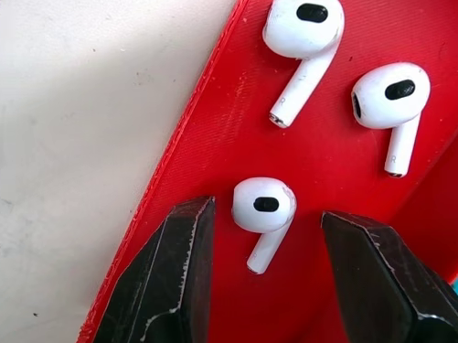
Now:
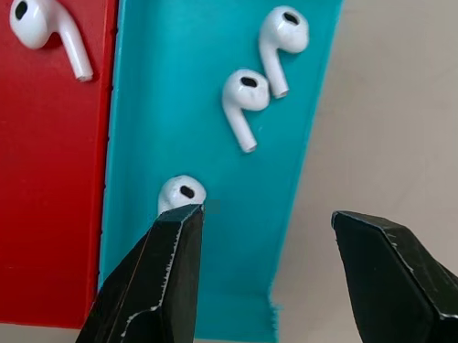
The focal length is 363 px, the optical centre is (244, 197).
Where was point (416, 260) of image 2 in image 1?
on the gripper
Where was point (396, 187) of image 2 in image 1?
out of view
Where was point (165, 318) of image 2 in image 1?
on the gripper
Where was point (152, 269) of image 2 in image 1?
on the gripper
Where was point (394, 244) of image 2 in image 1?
on the gripper
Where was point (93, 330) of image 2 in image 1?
on the gripper
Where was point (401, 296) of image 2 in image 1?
on the gripper
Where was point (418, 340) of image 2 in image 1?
on the gripper
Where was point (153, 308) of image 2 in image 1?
on the gripper
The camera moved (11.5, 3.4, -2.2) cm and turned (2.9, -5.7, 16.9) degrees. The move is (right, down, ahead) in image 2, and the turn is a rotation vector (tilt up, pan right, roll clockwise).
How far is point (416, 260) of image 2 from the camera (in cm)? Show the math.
In image 1: it moves with the camera, so can't triangulate
Depth by eye: about 7.0 cm
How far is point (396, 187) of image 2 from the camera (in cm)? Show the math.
In image 1: out of view, so can't triangulate
Depth by eye: about 15.4 cm
